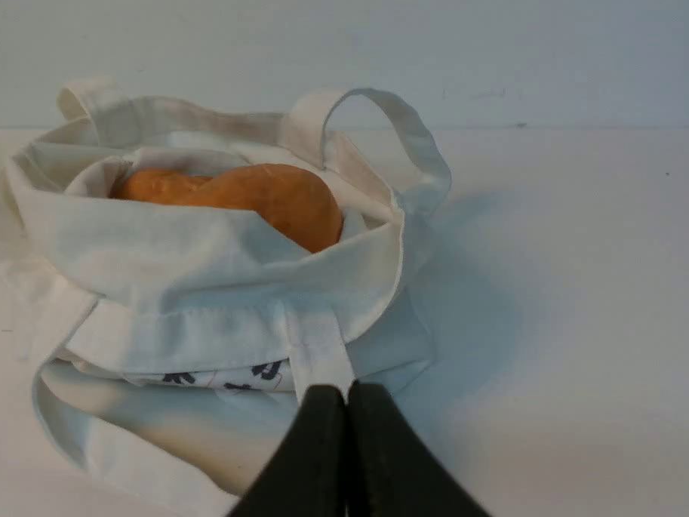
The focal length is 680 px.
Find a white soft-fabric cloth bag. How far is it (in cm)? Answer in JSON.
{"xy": [173, 295], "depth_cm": 28.4}
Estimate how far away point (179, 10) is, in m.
0.556
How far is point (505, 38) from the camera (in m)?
0.572
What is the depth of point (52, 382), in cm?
35.0
